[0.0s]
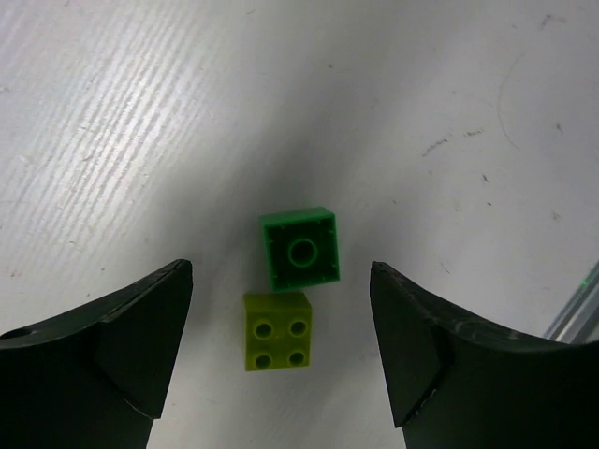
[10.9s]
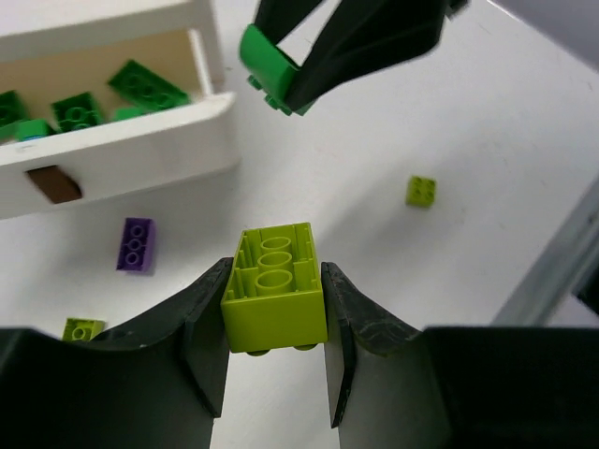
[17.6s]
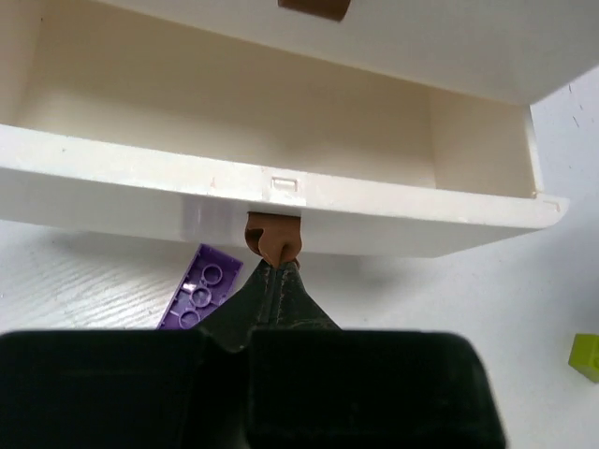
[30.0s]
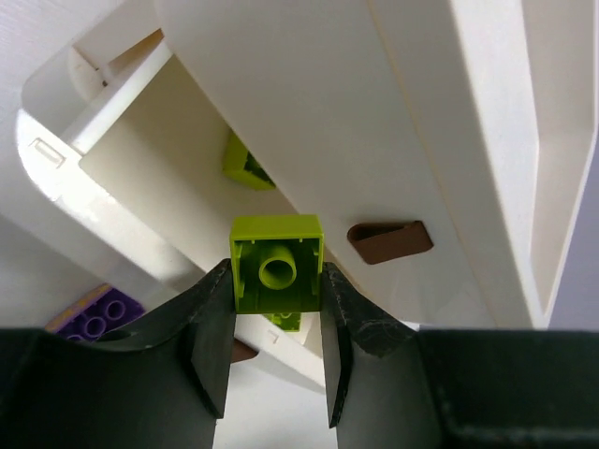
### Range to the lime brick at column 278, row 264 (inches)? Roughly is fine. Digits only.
6

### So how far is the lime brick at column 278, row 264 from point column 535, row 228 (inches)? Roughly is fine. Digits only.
9

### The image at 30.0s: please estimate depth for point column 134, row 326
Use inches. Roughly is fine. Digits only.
3

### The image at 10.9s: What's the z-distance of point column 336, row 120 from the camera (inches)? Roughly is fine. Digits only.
20

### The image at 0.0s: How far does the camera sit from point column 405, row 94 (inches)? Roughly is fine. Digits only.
7

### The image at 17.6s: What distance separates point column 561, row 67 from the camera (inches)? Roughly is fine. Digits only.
6

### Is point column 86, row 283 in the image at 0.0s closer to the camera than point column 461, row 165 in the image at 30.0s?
no

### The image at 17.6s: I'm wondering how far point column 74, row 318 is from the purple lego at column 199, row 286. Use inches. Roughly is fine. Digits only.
3

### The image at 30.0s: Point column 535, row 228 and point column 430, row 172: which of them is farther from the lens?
point column 535, row 228

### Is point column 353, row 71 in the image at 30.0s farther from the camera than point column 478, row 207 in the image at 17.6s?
no

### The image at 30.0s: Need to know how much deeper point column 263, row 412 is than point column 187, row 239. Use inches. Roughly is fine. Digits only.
7

